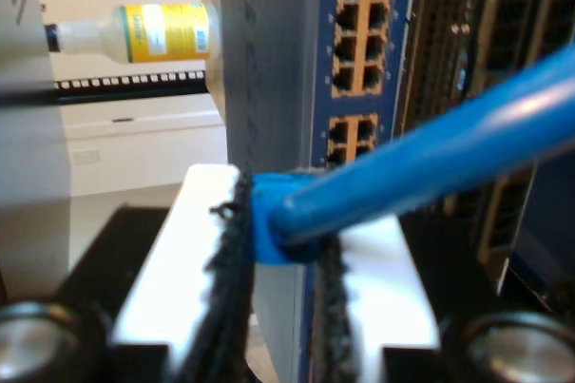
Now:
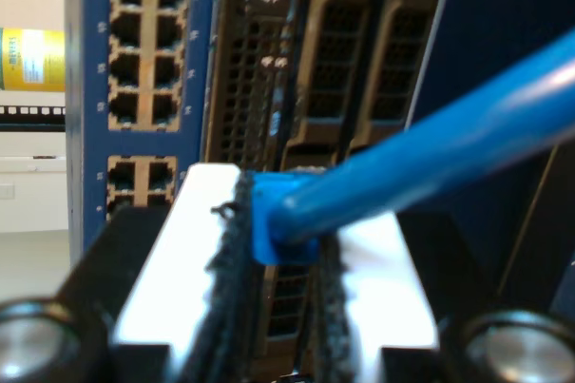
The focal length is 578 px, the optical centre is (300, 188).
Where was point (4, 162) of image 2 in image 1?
[86, 128]
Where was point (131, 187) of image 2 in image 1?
[345, 141]
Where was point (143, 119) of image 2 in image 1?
[356, 87]
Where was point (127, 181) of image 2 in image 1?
[341, 136]
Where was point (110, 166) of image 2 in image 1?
[331, 126]
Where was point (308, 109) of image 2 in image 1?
[487, 65]
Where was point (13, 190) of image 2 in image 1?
[97, 153]
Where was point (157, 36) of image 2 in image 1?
[369, 21]
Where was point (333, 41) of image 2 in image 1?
[506, 6]
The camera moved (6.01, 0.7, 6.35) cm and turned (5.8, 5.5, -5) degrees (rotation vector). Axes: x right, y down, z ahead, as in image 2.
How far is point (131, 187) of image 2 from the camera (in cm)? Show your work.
Match in image 1: (345, 141)
Lens distortion: small
Corrected for the turn = (345, 141) rotated by (-5.8, -5.5, 5) degrees = (291, 201)
Disparity in x = 291 - 131 = 160 px
Pixels from centre = 291 - 300 = -9 px
Depth = (focal length · move right - pixels from centre · move ahead) / disparity = (578 · 6.01 - (-9) · 6.35) / 160 = (3473.78 - (-57.15)) / 160 = 3530.93 / 160 = 22.1 cm
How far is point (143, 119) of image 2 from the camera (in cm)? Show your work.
Match in image 1: (356, 87)
Lens distortion: small
Corrected for the turn = (356, 87) rotated by (-5.8, -5.5, 5) degrees = (306, 150)
Disparity in x = 306 - 143 = 163 px
Pixels from centre = 306 - 300 = 6 px
Depth = (focal length · move right - pixels from centre · move ahead) / disparity = (578 · 6.01 - 6 · 6.35) / 163 = (3473.78 - 38.1) / 163 = 3435.68 / 163 = 21.1 cm
